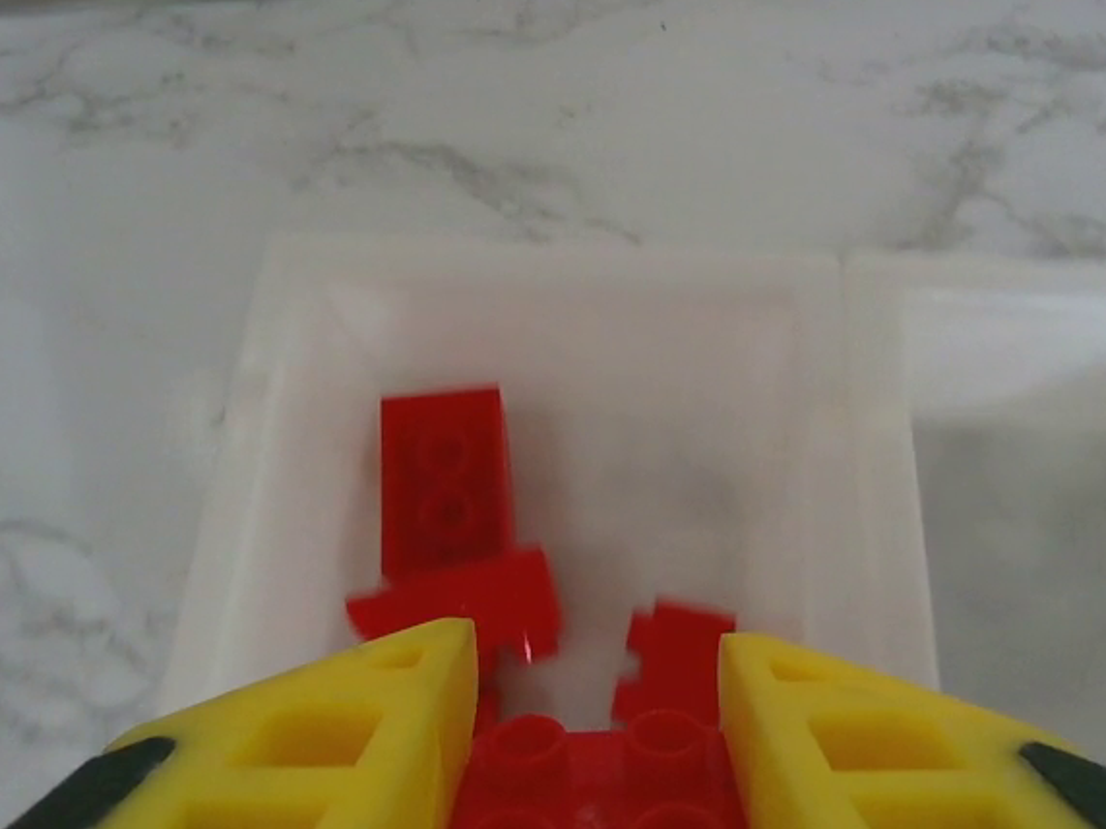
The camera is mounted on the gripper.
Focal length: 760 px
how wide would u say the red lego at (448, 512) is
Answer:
33 mm
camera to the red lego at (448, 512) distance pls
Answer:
191 mm
